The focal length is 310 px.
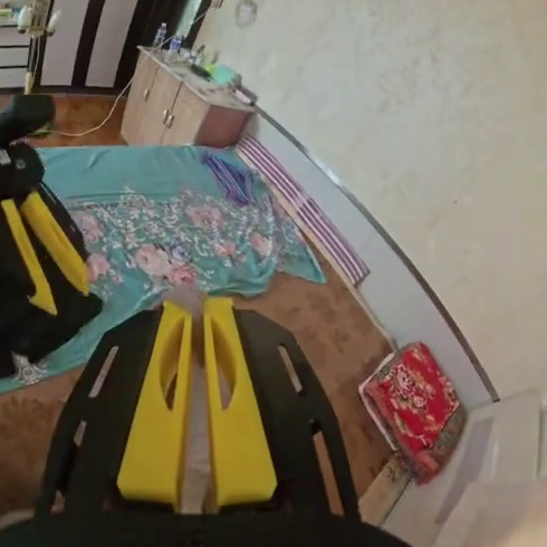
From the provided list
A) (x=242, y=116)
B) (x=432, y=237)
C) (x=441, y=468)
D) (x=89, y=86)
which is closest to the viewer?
(x=441, y=468)

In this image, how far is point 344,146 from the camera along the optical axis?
193.9cm

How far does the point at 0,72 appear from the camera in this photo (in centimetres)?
212.7

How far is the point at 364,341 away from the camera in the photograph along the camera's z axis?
178.8 centimetres

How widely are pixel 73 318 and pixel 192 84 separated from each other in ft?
6.460

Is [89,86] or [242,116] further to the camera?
[89,86]

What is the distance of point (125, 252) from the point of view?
1246 millimetres

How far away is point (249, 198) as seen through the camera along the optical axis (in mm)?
2035

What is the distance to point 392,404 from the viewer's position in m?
1.368

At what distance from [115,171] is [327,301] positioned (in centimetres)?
141.2

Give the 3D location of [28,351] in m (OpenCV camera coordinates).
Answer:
(-0.766, 0.241, 0.765)

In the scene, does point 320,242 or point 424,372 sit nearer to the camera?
point 424,372

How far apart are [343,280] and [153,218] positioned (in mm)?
1232

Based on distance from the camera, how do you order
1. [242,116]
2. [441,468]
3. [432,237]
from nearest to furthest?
1. [441,468]
2. [432,237]
3. [242,116]

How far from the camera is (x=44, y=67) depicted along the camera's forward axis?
242.4 centimetres

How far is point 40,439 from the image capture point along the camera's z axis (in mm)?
649

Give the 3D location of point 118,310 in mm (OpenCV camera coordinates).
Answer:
(-570, 136, 1058)

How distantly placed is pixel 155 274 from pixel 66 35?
328.2 centimetres

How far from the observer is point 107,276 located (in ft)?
3.686

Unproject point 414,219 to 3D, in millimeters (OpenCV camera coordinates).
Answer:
(822, -313, 1754)

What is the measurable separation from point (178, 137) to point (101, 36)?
2044 mm

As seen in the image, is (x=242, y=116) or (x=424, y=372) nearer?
(x=424, y=372)

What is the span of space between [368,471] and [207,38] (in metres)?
3.429
